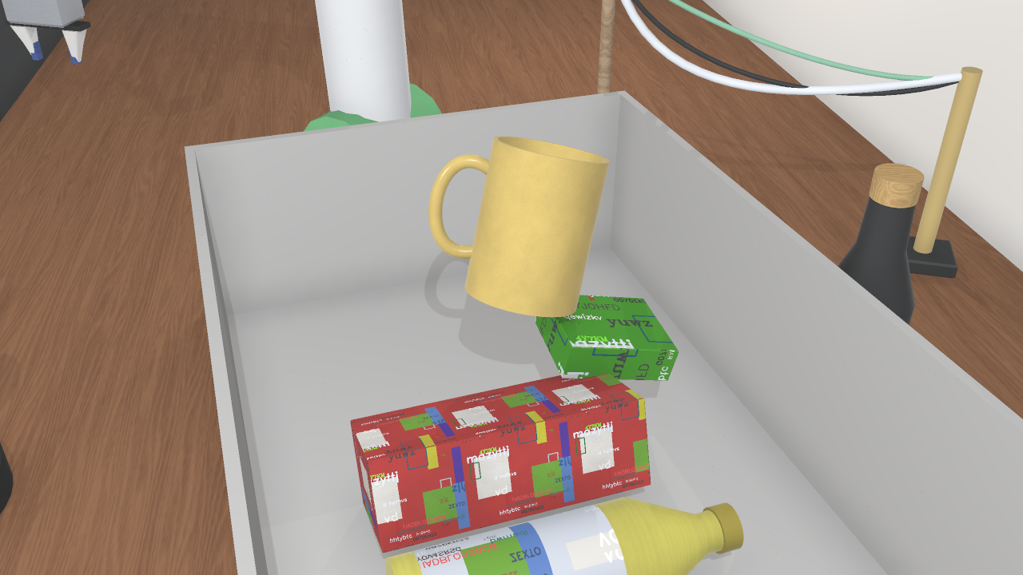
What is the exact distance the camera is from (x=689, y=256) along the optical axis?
0.808 m

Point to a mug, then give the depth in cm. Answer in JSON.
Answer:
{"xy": [527, 224], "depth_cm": 64.2}

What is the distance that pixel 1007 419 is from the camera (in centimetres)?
49.6

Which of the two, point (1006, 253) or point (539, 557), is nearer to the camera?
point (539, 557)

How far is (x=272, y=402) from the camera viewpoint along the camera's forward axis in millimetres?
764

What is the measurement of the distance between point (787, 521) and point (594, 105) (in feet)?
1.370

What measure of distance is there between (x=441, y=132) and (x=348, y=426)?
0.277 m

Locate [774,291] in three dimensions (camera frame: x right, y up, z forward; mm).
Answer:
(192, -3, 690)

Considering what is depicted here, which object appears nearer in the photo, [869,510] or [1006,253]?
[869,510]

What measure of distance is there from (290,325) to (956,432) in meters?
0.557

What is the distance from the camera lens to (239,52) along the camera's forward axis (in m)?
1.490

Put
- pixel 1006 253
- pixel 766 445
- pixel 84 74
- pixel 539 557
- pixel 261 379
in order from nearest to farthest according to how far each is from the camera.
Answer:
pixel 539 557 < pixel 766 445 < pixel 261 379 < pixel 1006 253 < pixel 84 74

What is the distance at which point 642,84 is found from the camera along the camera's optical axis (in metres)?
1.378

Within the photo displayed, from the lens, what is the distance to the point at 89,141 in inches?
47.27

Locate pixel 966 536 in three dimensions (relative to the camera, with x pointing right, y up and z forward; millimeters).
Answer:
(261, -143, 541)

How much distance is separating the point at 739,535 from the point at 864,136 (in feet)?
2.657

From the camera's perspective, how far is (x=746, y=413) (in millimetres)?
755

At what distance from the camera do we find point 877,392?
59.5 cm
